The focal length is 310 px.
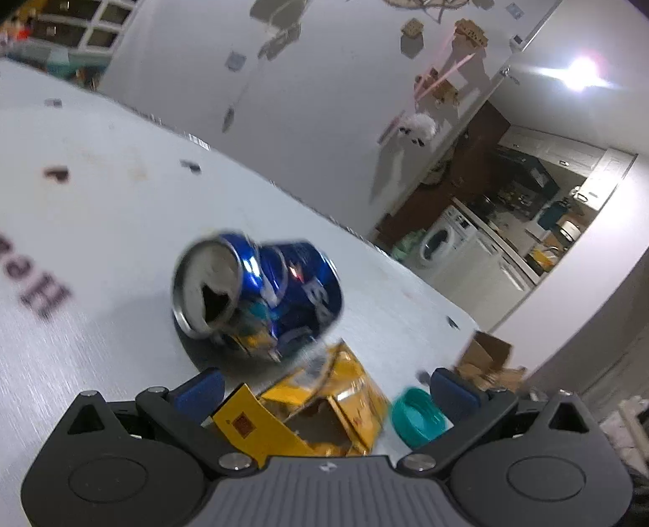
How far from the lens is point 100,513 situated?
31 millimetres

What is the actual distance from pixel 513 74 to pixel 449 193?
1.465 metres

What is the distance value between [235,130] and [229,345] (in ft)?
2.893

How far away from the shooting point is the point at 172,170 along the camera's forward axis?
30.9 cm

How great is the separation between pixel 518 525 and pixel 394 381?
0.226m

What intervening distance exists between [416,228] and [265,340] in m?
3.156

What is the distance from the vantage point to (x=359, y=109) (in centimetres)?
83.5

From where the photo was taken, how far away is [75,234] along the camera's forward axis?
16.2cm

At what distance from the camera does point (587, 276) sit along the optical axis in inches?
45.41

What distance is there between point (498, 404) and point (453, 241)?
2638mm

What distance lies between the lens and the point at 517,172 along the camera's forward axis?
2.462 meters

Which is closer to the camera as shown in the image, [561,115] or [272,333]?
[272,333]

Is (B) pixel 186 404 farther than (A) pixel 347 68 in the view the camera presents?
No

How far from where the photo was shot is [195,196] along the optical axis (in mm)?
294

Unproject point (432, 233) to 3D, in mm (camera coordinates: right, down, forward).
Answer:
(1019, -302, 2832)

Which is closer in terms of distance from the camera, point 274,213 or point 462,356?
point 462,356

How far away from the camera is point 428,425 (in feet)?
0.686

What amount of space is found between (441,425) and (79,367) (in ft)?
0.812

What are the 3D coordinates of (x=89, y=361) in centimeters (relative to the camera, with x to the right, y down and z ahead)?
(-11.4, 4.3, 11.3)

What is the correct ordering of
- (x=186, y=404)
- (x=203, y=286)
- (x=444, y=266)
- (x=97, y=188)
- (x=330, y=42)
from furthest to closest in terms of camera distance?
(x=444, y=266) > (x=330, y=42) > (x=97, y=188) > (x=203, y=286) > (x=186, y=404)

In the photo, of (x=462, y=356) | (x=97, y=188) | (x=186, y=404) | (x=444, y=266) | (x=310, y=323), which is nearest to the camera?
(x=186, y=404)

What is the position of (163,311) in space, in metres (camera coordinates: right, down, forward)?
(-0.096, 0.027, 0.166)

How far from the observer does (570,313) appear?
1.164 metres
